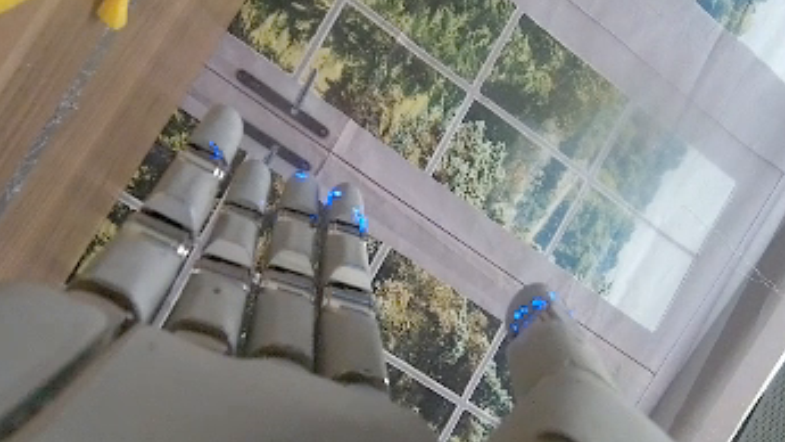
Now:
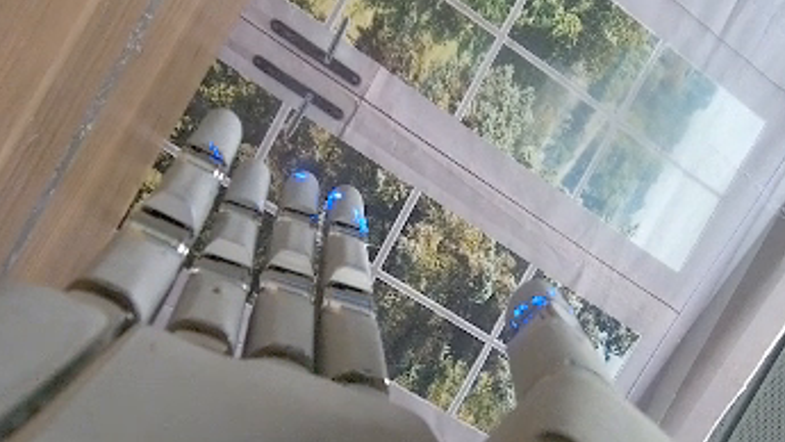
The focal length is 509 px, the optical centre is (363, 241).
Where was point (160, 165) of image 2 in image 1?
[115, 215]
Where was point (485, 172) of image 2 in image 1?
[456, 227]
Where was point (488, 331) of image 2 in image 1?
[459, 392]
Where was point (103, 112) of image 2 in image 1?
[36, 172]
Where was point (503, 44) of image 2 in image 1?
[475, 100]
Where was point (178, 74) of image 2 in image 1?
[134, 122]
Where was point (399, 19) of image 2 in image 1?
[369, 72]
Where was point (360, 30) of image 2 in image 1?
[329, 82]
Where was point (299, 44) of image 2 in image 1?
[264, 94]
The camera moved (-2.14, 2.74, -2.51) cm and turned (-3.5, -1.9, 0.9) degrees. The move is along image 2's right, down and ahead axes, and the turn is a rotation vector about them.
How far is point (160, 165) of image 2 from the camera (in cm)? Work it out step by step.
Same point in image 1: (115, 215)
Lens distortion: small
Corrected for the turn = (115, 215) rotated by (3.5, 1.9, -0.9) degrees = (134, 188)
Parallax in x = 134 - 160 = -26 px
Pixels from centre = 134 - 363 = -229 px
Depth = (focal length · move right - pixels from centre · move ahead) / parallax = (509 · (-2.14) - (-229) · (-2.51)) / (-26) = (-1089.26 - 574.79) / (-26) = -1664.05 / (-26) = 64.0 cm
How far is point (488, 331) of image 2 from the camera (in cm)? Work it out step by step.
Same point in image 1: (459, 392)
Lens distortion: small, but non-square pixels can throw off triangulation
Depth by eye ≈ 73.2 cm
